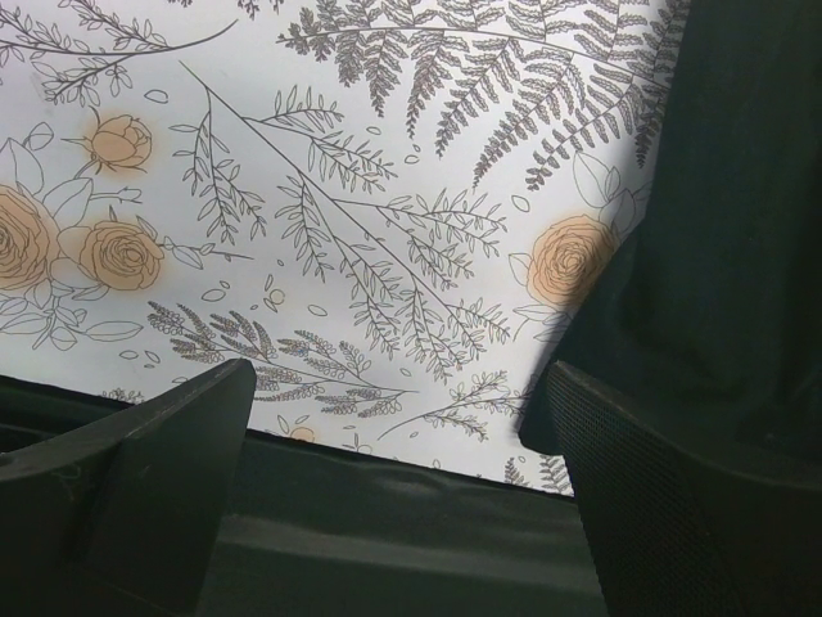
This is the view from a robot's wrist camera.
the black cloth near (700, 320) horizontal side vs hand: Right.
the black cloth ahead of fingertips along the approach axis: 0.055m.
